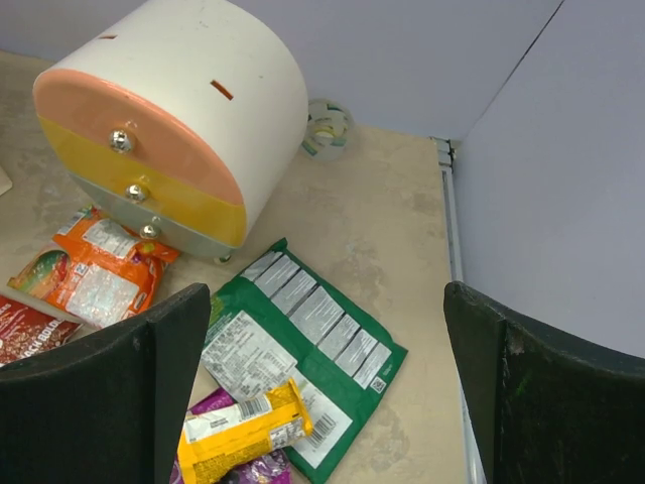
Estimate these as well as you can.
Ignoring left-right and up-down, how far ahead of the fingers along the tool axis is the green packet @ <283, 323>? [mm] Roughly is fine.
The green packet @ <283, 323> is 147 mm ahead.
Ignoring left-right and up-down, how far ahead of the fingers along the tool axis is the yellow packet @ <220, 439>? [mm] Roughly is fine.
The yellow packet @ <220, 439> is 9 mm ahead.
To center the gripper on the green packet @ <283, 323>, go left or right?
It's left for the green packet @ <283, 323>.
